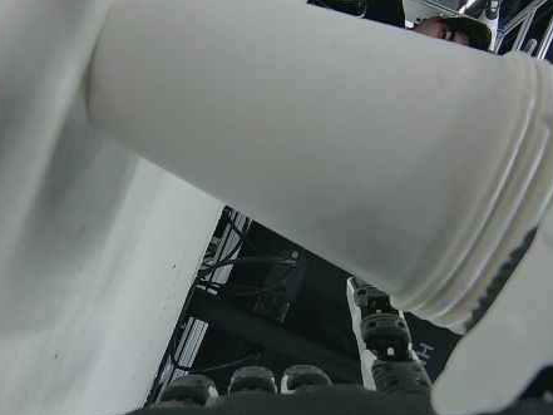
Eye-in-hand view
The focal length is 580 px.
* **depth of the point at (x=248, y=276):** 765 mm
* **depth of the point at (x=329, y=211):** 151 mm
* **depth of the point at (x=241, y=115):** 149 mm
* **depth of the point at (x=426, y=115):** 142 mm
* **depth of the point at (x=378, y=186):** 144 mm
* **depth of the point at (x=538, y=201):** 138 mm
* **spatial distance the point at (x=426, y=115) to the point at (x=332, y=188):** 28 mm
